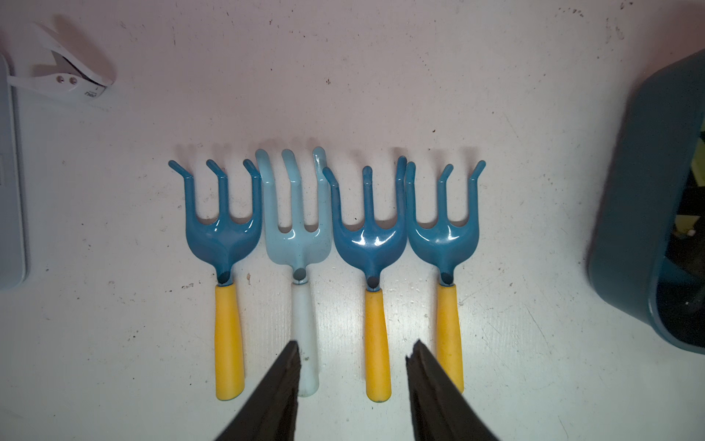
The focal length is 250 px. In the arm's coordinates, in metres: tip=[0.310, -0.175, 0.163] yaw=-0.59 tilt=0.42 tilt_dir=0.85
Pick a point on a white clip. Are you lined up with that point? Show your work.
White clip: pixel (72, 88)
Going straight down, the gripper lands at: (344, 263)
Error right in the image ≈ -0.223 m
Error up in the image ≈ 0.146 m
Image right, in the arm's axes = (cos(yaw), sin(yaw)) = (cos(-0.59), sin(-0.59)) = (0.831, -0.556)
Image up, in the arm's axes = (-sin(yaw), cos(yaw)) = (0.556, 0.831)
Move = error right * image right + error up * image up = -0.223 * (0.831, -0.556) + 0.146 * (0.556, 0.831) = (-0.104, 0.245) m
New position = tip + move = (0.310, -0.175) + (-0.104, 0.245) = (0.206, 0.070) m
Length of the move = sqrt((-0.104)^2 + 0.245^2) = 0.266 m
Lined up (within 0.02 m)? 0.266 >= 0.02, so no
